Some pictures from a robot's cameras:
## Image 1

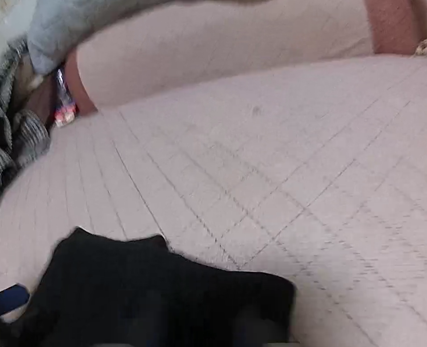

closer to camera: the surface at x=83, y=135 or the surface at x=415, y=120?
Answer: The surface at x=415, y=120
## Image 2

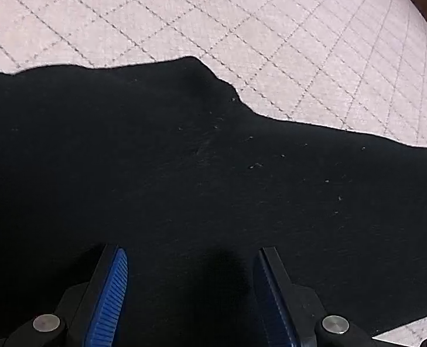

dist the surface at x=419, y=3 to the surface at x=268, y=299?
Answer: 70.6 cm
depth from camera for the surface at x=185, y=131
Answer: 14.6 cm
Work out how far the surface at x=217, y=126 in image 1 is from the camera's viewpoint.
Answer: 34.1 cm
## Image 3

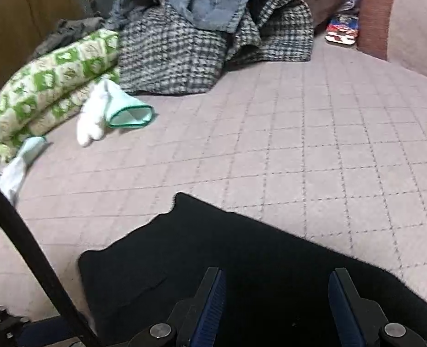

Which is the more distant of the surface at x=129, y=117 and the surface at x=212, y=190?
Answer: The surface at x=129, y=117
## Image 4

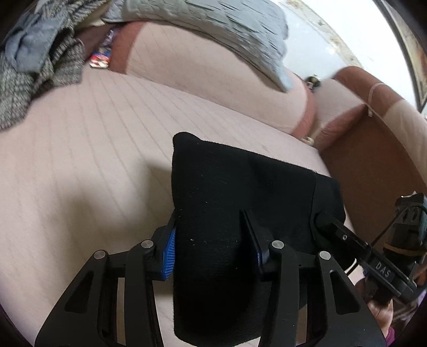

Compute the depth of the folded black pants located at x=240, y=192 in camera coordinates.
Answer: 12.8 cm
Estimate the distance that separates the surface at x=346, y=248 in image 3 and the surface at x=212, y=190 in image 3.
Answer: 12.4 cm
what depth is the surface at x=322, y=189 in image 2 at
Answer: 16.3 cm
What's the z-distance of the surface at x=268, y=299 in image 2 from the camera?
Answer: 9.7 cm
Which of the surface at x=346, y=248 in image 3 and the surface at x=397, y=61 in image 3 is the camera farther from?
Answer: The surface at x=397, y=61 in image 3
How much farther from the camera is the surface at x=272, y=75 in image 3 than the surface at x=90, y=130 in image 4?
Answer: 20.2 cm
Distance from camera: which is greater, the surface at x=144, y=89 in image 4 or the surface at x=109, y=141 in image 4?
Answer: The surface at x=144, y=89 in image 4
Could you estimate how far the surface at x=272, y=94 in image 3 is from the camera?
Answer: 36.1 cm
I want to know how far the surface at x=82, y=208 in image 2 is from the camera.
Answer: 12.0 cm
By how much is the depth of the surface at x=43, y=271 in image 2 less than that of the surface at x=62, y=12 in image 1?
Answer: 37.8 cm
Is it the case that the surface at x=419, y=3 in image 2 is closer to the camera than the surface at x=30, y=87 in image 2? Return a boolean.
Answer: False
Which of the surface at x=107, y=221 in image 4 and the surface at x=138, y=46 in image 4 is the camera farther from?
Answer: The surface at x=138, y=46 in image 4
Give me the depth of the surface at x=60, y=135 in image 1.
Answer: 61.5 cm
